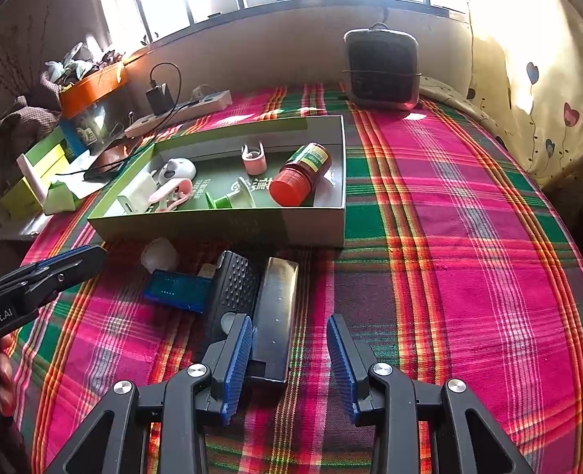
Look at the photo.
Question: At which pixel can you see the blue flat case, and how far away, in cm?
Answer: (x=177, y=291), 14.7 centimeters

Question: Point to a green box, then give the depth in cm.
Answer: (x=226, y=229), 17.2 centimeters

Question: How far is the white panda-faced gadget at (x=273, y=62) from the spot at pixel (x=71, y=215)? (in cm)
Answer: Can't see any white panda-faced gadget

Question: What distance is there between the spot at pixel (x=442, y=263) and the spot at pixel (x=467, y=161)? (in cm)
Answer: 16.8 centimeters

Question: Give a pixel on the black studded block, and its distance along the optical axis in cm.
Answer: (x=235, y=291), 13.0 centimeters

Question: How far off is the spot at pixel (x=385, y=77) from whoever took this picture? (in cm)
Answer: 30.3 centimeters

